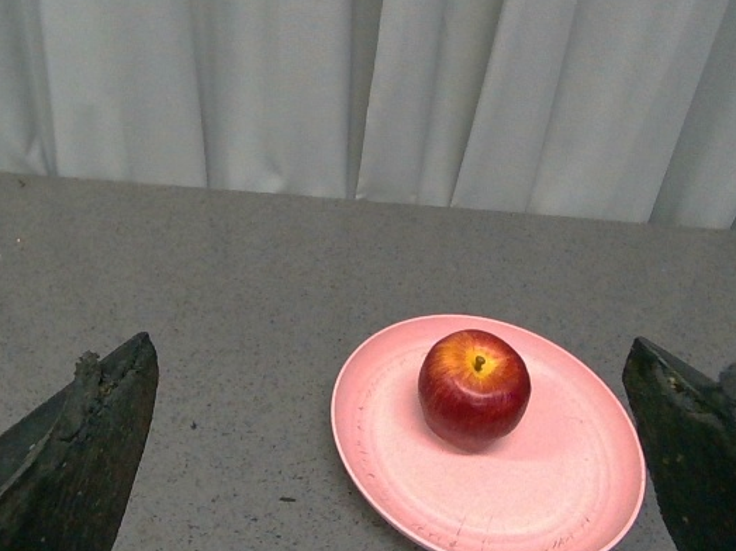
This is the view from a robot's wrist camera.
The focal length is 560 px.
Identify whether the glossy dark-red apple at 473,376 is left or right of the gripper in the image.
right
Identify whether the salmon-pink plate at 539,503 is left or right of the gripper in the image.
right
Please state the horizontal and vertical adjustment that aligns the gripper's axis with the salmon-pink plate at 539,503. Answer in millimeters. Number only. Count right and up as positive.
[130, -272]
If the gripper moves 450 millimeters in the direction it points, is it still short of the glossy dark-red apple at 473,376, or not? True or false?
False.
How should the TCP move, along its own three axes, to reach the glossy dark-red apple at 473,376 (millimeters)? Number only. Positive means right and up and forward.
[86, -202, 214]
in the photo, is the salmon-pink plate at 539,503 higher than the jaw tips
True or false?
False.
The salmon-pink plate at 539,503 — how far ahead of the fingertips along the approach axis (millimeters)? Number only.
164
